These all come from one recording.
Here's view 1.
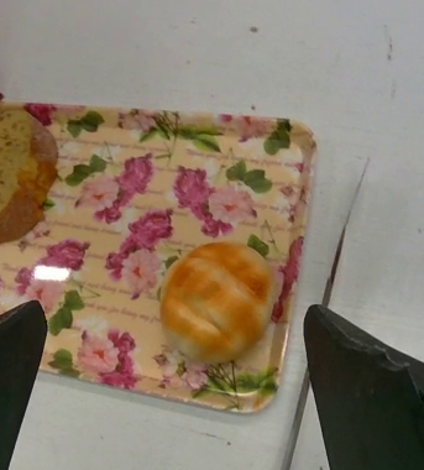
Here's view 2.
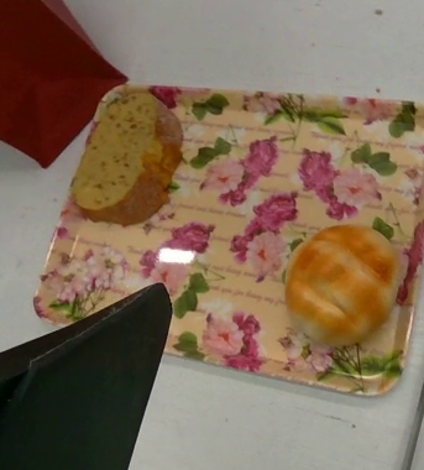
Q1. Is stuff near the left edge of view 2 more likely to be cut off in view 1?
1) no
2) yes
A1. 2

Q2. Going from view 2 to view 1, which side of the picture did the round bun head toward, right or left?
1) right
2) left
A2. 2

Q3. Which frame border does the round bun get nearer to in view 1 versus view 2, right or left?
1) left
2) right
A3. 1

